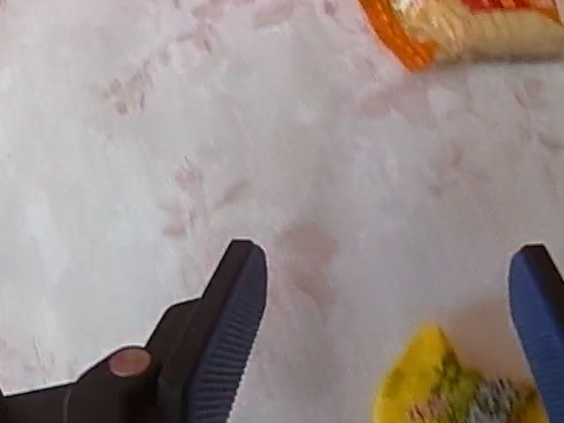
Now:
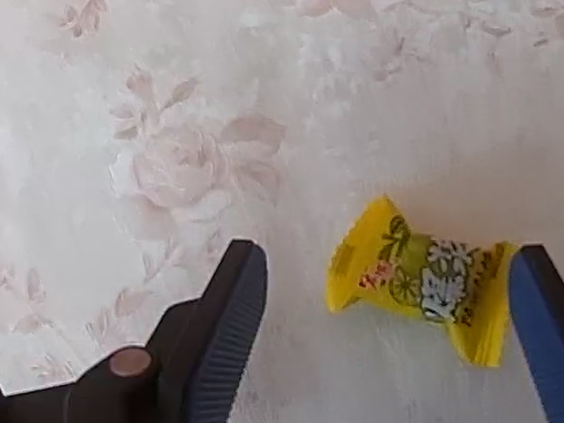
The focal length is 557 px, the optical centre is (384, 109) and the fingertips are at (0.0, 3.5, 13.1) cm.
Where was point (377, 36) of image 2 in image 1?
[435, 146]
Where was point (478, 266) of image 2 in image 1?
[522, 402]
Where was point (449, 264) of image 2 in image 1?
[496, 401]
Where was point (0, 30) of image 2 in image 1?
[37, 94]
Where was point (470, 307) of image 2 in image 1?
out of view
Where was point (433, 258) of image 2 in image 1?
[481, 395]
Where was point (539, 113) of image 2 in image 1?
out of view
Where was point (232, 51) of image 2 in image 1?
[286, 151]
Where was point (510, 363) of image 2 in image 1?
out of view
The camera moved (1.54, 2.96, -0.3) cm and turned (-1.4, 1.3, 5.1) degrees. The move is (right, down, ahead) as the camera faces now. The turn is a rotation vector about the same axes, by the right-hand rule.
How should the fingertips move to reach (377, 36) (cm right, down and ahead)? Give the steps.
In image 1: (435, 146)
Lens distortion: small
Without the rotation = (435, 146) rotated by (1.4, -1.3, -5.1) degrees = (425, 128)
Parallax in y = 128 - 36 = 92 px
Pixels from centre = 128 - 109 = 19 px
Depth = (focal length * move down - pixels from centre * move ahead) / parallax = (557 * 2.96 - 19 * (-0.3)) / 92 = (1648.72 - (-5.7)) / 92 = 1654.42 / 92 = 18.0 cm
Right of the camera = (x - centre x) * depth / focal length = (377 - 384) * 18.0 / 557 = -0.2 cm
Down from the camera = (y - centre y) * depth / focal length = (36 - 109) * 18.0 / 557 = -2.4 cm
Offset = (right, down, depth) - fingertips = (-0.2, -2.4, 18.0) - (0.0, 3.5, 13.1) = (-0.2, -5.9, 4.9) cm
If I closed now, would that point be between the fingertips? no
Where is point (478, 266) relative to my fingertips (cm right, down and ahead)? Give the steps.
In image 1: (522, 402)
Lens distortion: too large to triangulate
Depth ~ 12.8 cm
Right of the camera ~ 2.3 cm
Down from the camera ~ 3.8 cm
Offset = (right, down, depth) - fingertips = (2.3, 3.8, 12.8) - (0.0, 3.5, 13.1) = (2.3, 0.3, -0.3) cm
If I closed now, would that point be between the fingertips? maybe
